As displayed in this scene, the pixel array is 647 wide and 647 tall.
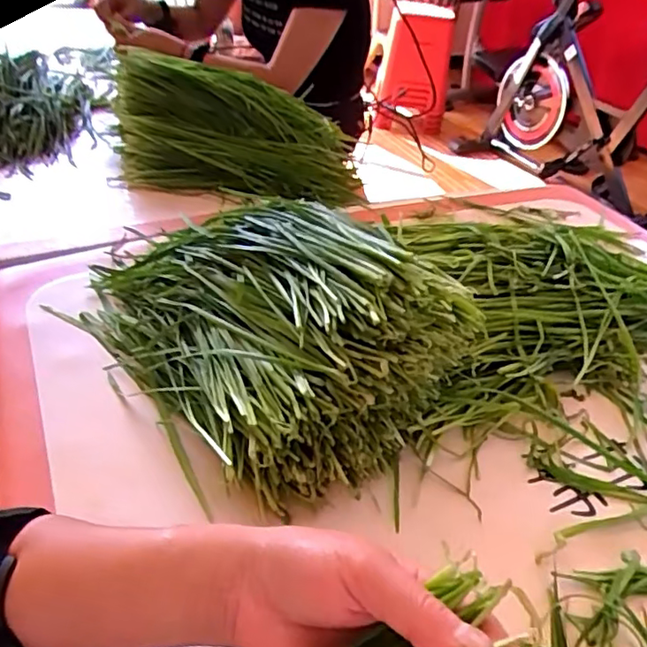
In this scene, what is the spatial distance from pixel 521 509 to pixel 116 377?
331 millimetres

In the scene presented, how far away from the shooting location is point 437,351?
1.361ft

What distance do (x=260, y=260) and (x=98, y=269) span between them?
21.2 centimetres

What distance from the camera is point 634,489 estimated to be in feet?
1.430

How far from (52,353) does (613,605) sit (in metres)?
0.462

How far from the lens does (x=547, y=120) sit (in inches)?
102.33

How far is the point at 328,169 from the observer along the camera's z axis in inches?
30.75

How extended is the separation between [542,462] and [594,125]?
2.449 metres

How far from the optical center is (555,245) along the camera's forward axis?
58.4 cm

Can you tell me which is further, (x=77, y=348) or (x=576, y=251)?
(x=576, y=251)

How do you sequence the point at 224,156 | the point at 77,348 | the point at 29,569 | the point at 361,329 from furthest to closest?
the point at 224,156 → the point at 77,348 → the point at 361,329 → the point at 29,569

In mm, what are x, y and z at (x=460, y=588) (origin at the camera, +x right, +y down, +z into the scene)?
(57, 110, 243)

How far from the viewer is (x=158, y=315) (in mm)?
514

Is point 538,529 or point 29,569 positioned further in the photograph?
point 538,529

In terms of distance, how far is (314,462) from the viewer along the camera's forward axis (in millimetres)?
383

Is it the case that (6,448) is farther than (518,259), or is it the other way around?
(518,259)

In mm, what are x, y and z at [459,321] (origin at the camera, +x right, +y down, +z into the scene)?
(102, -2, 438)

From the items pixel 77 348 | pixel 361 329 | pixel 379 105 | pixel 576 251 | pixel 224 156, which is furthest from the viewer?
pixel 379 105

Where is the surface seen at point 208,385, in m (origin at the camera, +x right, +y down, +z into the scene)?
(-0.082, 0.044, 0.416)

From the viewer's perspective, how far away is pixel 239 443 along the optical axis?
0.406m

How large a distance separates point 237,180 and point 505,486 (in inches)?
19.43

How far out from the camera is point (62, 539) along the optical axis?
11.94 inches

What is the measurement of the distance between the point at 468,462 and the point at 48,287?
41.3 centimetres
